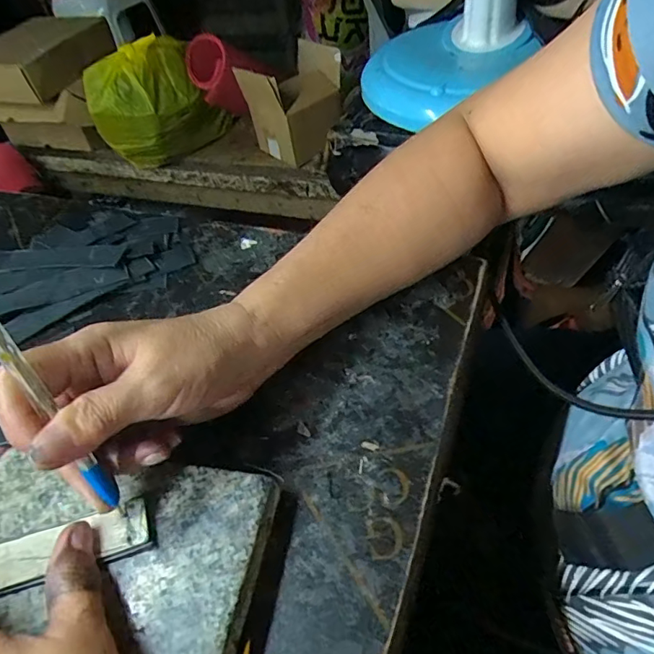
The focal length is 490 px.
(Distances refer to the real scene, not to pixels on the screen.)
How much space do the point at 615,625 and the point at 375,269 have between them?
0.781 feet

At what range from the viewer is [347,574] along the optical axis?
0.731 feet

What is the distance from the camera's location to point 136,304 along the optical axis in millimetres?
366

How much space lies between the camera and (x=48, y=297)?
14.56 inches

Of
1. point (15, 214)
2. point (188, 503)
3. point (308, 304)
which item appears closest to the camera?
point (188, 503)

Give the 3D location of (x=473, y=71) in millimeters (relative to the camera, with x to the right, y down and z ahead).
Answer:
(188, -329, 626)

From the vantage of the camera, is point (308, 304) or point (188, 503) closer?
point (188, 503)

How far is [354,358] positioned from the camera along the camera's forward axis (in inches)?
11.78

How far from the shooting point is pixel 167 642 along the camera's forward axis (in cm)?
19.9

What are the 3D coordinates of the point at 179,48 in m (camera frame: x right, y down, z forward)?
(-0.309, -0.585, 1.019)

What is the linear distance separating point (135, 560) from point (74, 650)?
4.8cm

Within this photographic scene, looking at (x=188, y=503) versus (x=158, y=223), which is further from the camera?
(x=158, y=223)

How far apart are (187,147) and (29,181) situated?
1.412ft

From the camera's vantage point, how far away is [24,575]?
0.730 feet

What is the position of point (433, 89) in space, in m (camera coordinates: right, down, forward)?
(0.131, -0.292, 0.598)

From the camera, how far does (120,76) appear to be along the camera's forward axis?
2.983ft

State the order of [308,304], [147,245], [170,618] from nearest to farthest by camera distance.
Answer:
1. [170,618]
2. [308,304]
3. [147,245]

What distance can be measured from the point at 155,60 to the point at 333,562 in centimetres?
100.9

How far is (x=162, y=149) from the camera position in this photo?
1.015 meters

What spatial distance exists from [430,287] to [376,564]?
0.174 m

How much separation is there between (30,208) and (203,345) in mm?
358

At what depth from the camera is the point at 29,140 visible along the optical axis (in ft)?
3.816

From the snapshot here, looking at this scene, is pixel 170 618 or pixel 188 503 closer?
pixel 170 618
